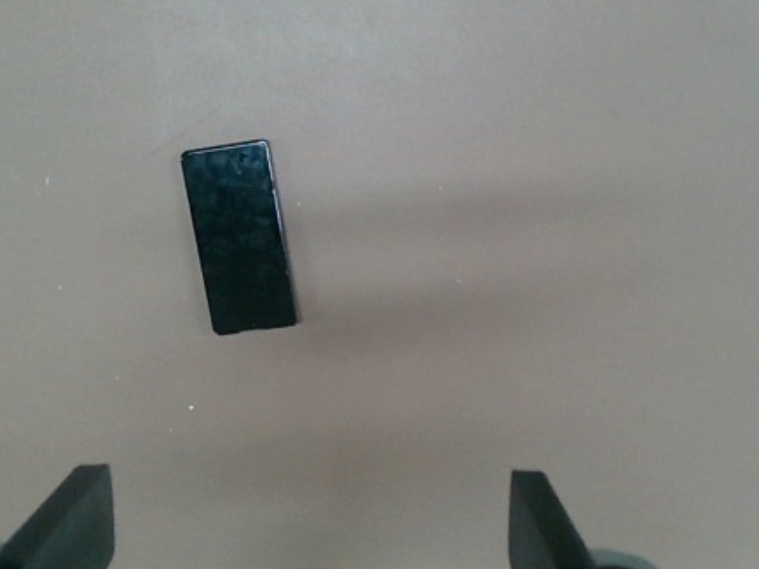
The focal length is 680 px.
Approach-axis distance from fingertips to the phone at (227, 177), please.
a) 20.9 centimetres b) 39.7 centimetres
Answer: b
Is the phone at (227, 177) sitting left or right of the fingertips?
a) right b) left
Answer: b
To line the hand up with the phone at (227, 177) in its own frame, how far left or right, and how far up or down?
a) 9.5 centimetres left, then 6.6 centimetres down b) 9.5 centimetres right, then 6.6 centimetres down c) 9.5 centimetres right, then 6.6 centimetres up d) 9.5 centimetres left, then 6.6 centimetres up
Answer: d
